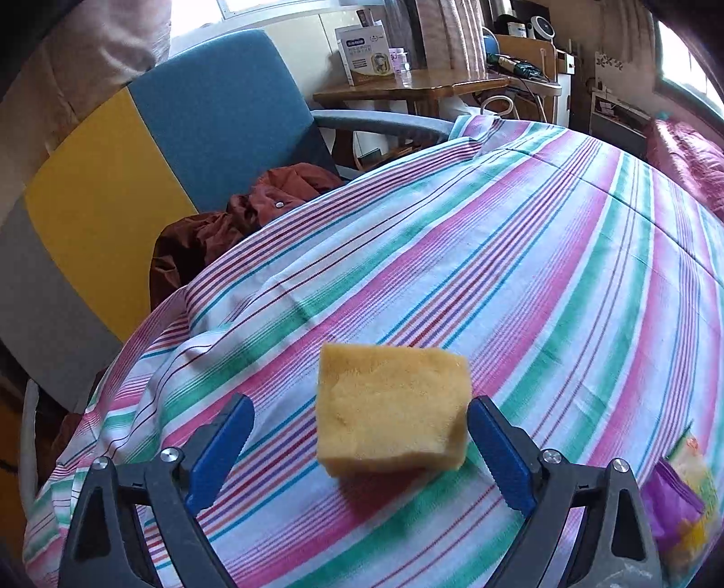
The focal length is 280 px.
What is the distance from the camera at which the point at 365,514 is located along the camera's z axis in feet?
0.336

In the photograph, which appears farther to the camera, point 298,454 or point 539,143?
point 539,143

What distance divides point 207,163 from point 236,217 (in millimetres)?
325

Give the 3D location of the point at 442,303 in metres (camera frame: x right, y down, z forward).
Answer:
(0.051, 0.006, 0.171)

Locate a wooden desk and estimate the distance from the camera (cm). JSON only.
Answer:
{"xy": [407, 86], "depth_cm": 58.3}

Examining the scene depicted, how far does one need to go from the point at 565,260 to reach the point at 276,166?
0.644m

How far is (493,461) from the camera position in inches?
3.04

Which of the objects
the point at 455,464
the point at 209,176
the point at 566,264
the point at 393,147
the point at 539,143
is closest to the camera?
the point at 455,464

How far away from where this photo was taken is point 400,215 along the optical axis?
232 millimetres

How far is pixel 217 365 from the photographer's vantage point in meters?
0.154

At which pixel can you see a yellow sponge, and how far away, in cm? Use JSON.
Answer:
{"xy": [391, 410], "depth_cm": 10.6}

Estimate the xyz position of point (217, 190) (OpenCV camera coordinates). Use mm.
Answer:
(-334, -248, 557)

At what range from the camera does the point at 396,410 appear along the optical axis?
0.345 feet

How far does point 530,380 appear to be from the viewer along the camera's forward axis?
0.418ft

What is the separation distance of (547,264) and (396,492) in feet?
0.595

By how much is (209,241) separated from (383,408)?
0.323 meters

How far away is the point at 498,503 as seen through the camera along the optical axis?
0.092 meters

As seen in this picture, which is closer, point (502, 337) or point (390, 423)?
point (390, 423)

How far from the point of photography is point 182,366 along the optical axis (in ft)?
0.481

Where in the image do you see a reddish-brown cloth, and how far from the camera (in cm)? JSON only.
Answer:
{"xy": [234, 231], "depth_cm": 33.2}

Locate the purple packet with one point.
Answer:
[670, 498]

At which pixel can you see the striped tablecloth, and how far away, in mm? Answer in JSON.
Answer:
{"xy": [521, 254], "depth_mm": 183}
